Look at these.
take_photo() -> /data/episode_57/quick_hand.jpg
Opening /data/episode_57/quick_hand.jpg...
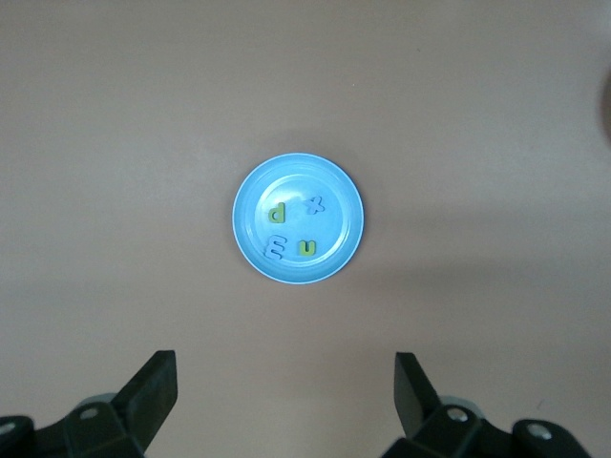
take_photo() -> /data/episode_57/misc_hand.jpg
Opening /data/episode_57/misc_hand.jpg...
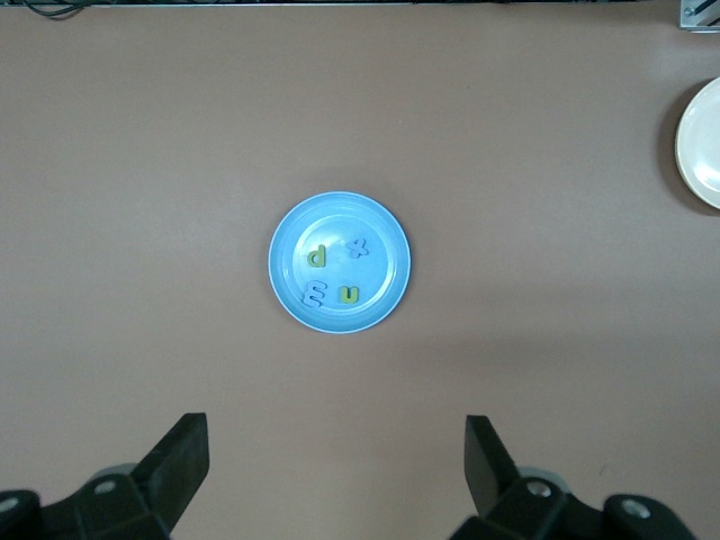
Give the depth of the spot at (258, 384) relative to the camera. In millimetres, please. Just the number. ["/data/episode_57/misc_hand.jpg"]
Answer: 648
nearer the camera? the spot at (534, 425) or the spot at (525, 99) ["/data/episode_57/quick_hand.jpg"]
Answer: spot at (534, 425)
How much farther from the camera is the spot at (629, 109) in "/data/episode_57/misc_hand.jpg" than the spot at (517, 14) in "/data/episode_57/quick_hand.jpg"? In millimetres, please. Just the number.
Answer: 83
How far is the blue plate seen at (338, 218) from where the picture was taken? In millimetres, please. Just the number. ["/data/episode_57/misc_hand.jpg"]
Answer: 631
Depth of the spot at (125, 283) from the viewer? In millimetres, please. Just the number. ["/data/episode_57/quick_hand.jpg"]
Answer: 609
